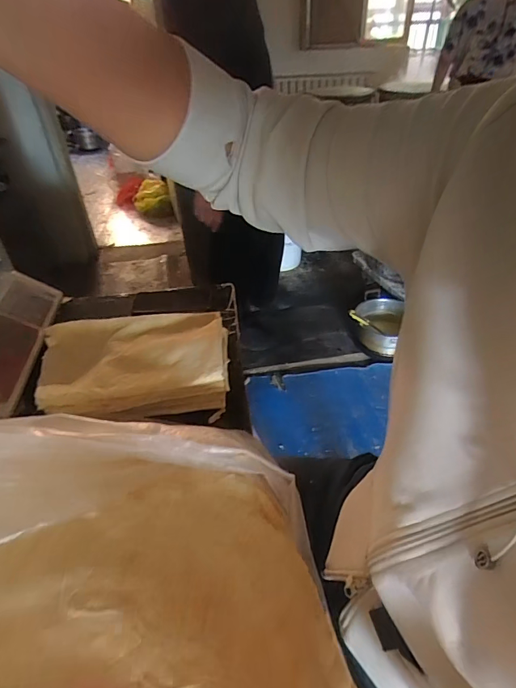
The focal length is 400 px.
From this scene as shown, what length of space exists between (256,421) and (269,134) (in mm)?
1382

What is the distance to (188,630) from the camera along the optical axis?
0.35 meters

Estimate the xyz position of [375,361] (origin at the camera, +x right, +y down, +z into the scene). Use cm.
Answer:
(53.0, 8.0, 180.1)

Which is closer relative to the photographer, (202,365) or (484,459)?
(484,459)

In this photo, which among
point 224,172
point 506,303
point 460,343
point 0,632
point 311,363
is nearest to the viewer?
point 506,303

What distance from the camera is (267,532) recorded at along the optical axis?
0.42m

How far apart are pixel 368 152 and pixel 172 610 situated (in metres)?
0.41

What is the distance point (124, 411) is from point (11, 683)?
0.31 meters

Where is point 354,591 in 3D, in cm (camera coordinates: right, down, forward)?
(9.7, 24.9, 40.2)

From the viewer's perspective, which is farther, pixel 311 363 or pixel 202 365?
pixel 311 363

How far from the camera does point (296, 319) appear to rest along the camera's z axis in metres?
2.09

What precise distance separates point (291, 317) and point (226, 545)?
1.74 metres

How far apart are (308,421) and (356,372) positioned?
0.36 meters

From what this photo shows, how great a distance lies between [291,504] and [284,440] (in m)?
1.08

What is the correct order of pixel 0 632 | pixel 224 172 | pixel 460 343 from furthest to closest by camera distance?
pixel 0 632 > pixel 224 172 > pixel 460 343

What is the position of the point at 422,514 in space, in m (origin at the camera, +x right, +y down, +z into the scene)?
(0.110, 0.115, 0.269)

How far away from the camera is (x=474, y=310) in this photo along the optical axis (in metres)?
0.23

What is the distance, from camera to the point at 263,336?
6.415ft

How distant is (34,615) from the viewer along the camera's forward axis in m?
0.36

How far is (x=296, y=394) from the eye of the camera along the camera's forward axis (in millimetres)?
1711

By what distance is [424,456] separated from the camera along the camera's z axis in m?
0.27

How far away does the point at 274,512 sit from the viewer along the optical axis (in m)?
0.44

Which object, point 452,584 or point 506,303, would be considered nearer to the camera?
point 506,303
